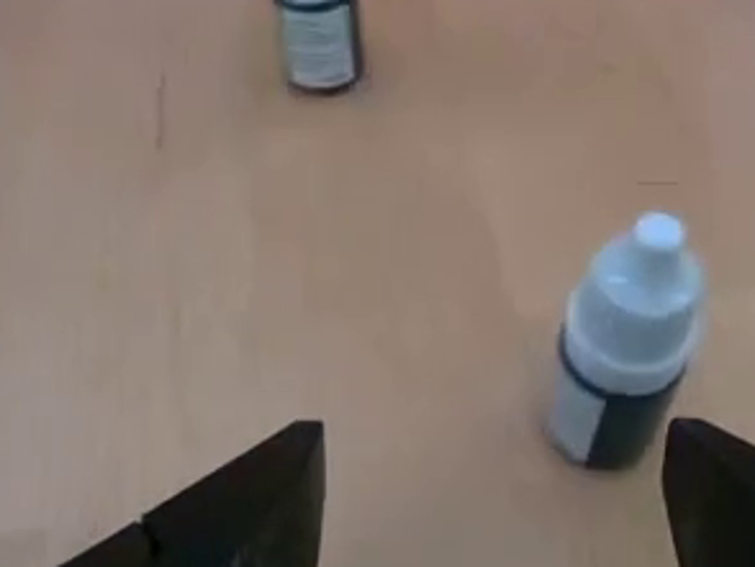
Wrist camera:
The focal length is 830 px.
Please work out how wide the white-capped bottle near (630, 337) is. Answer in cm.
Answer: 1.8cm.
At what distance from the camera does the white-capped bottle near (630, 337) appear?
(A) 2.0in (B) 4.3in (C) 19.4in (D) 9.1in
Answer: B
